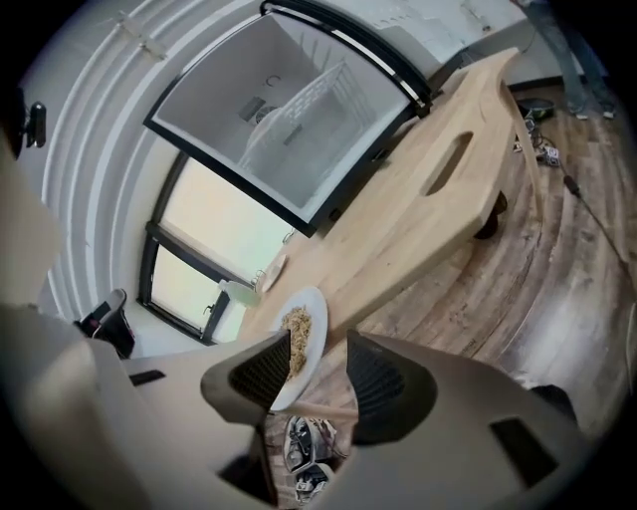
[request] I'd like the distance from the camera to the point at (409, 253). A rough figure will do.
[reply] Approx. 4 in
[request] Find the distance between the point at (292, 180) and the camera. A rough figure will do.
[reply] Approx. 17 in
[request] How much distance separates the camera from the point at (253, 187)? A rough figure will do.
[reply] Approx. 9 in
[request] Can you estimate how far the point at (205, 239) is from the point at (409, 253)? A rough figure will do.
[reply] Approx. 53 in
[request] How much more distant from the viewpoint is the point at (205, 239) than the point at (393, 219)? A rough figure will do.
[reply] Approx. 35 in
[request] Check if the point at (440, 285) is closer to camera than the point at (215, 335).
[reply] Yes
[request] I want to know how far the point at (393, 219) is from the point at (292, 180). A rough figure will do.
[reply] Approx. 15 in
